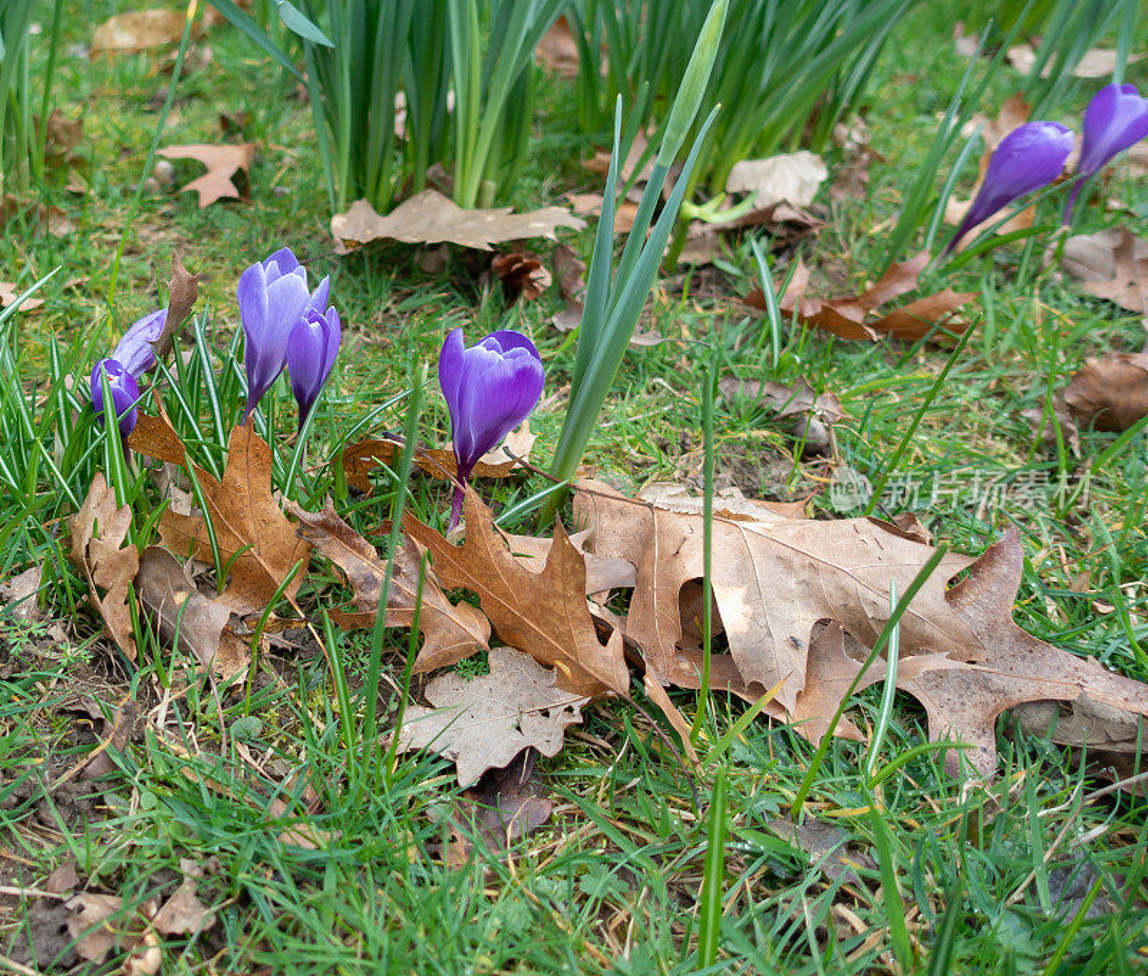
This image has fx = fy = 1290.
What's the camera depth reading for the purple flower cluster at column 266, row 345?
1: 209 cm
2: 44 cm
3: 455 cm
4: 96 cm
2
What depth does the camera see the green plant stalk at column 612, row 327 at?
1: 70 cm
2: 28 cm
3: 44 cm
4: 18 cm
3
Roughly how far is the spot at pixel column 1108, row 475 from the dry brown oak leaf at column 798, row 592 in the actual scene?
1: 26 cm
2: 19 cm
2
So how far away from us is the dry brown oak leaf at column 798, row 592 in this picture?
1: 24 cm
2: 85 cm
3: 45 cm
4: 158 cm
3
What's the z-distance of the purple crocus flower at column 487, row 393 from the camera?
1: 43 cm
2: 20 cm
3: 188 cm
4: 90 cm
1
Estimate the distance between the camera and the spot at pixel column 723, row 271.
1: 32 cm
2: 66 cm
2
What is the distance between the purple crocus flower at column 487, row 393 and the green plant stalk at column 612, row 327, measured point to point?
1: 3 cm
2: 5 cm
2
